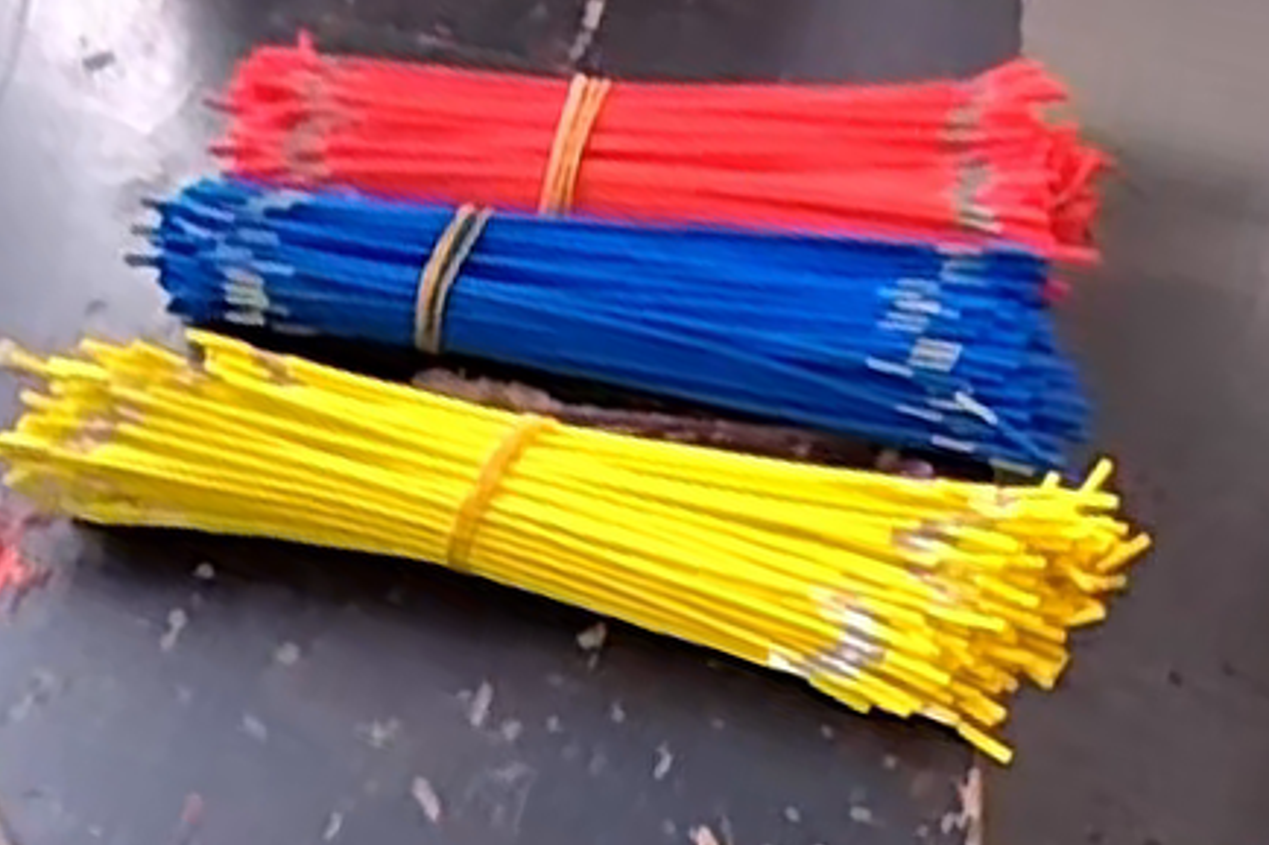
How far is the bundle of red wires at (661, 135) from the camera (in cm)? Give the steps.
Edge pixels: (228, 90), (1106, 169)
Real size ≈ 26.1 cm
Size in the image = sqrt((1106 - 228)^2 + (169 - 90)^2) = 882 px
Focal length ≈ 1890 px
Depth = focal length * real size / size in the image = 1890 * 26.1 / 882 = 55.9 cm
